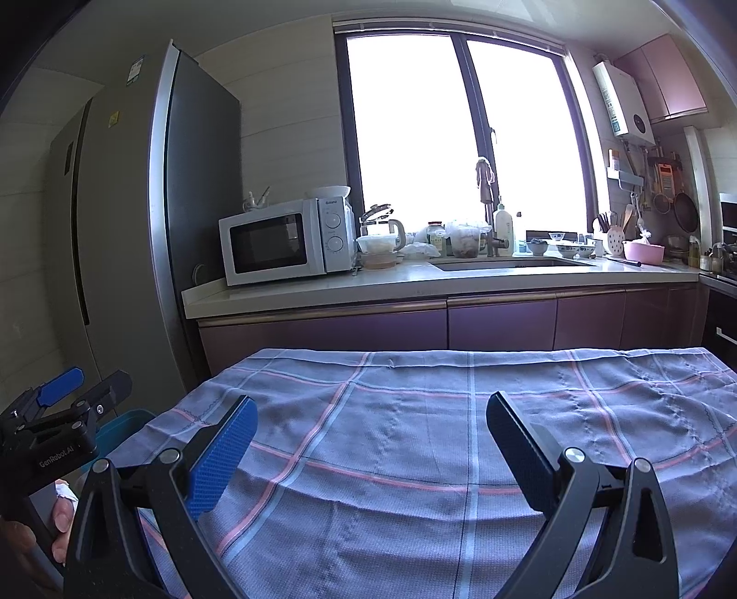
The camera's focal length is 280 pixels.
Prompt: Looking at this photo, what's the depth of the surface at (409, 462)?
Response: Around 0.239 m

Prompt: depth check: the surface at (576, 366) vs the surface at (484, 97), which is farther
Response: The surface at (484, 97)

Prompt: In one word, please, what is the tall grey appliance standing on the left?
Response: Refrigerator

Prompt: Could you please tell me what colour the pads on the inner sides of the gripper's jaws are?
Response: The pads on the gripper's jaws are blue.

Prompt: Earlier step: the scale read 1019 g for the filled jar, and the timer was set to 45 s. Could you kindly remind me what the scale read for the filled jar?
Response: The scale read 1019 g for the filled jar.

Prompt: Can you tell how far the cloth at (438, 424) is from the camera?
Response: Around 0.289 m

Prompt: From the surface at (235, 204), how far is the surface at (409, 462)?
Response: Around 1.229 m

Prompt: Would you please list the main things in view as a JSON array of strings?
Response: ["refrigerator", "microwave", "window", "countertop", "cabinets", "sink", "faucet", "pink pot", "water heater", "checked tablecloth", "gripper jaws", "hand"]

